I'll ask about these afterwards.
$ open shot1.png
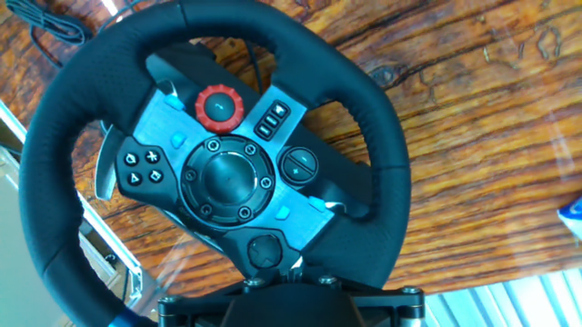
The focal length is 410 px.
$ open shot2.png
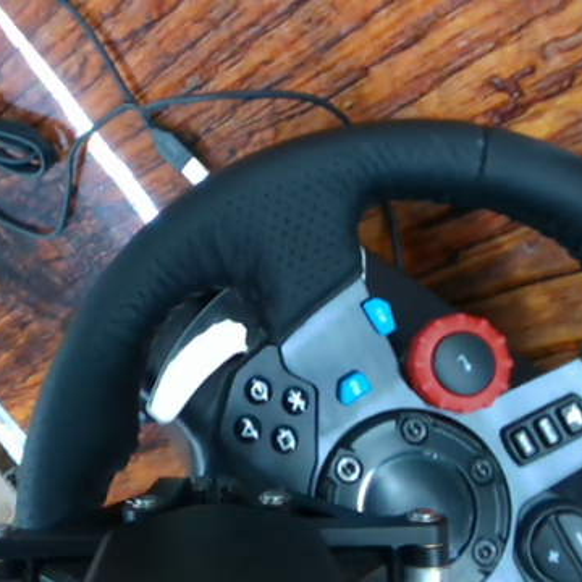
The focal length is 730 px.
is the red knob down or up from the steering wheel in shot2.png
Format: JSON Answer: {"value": "down"}
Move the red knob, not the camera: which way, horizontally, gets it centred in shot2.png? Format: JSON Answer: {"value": "left"}
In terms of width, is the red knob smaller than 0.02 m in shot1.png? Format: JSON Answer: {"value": false}
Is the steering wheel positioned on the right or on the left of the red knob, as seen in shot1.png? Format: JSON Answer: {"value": "left"}
